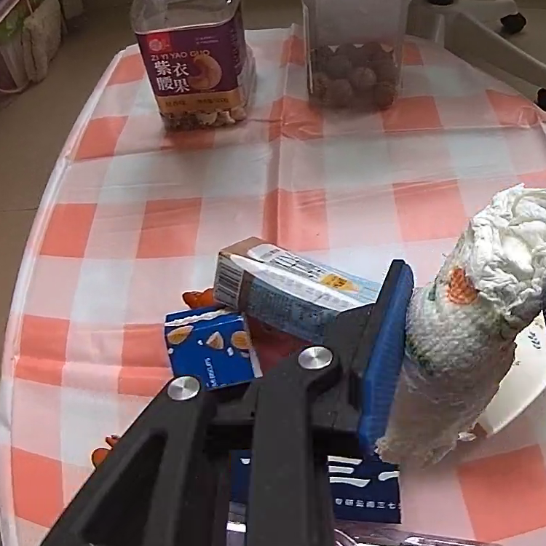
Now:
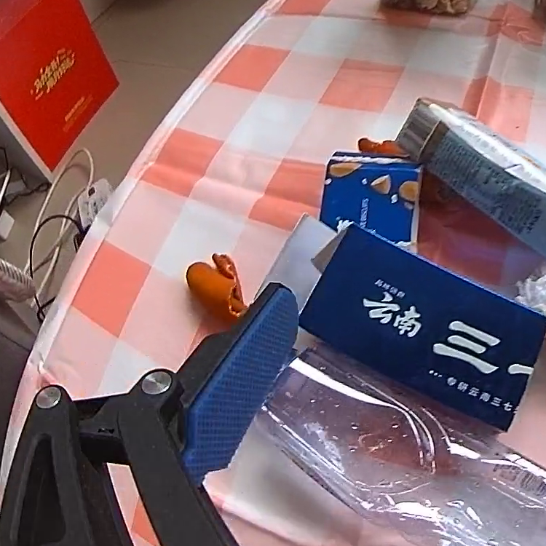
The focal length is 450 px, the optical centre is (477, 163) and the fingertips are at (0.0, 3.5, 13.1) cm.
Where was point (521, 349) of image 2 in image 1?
[381, 461]
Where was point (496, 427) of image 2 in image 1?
[391, 523]
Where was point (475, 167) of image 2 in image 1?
[287, 306]
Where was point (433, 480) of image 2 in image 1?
out of view
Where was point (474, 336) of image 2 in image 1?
[340, 462]
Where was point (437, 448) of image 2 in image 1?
out of view
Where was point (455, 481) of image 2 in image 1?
out of view
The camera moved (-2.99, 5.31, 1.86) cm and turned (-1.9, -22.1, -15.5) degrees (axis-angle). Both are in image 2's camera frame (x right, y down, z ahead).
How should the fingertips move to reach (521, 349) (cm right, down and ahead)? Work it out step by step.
Match in image 1: (381, 461)
Lens distortion: too large to triangulate
Depth ≈ 18.4 cm
Right of the camera ≈ 1.9 cm
Down from the camera ≈ 8.1 cm
Offset = (right, down, depth) − fingertips = (1.9, 8.1, 18.4) − (0.0, 3.5, 13.1) = (1.9, 4.6, 5.3) cm
Between the fingers? no
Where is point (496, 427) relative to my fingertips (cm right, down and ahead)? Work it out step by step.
Match in image 1: (391, 523)
Lens distortion: too large to triangulate
Depth ≈ 17.1 cm
Right of the camera ≈ 0.8 cm
Down from the camera ≈ 11.5 cm
Offset = (right, down, depth) − fingertips = (0.8, 11.5, 17.1) − (0.0, 3.5, 13.1) = (0.8, 8.0, 4.0) cm
Between the fingers? no
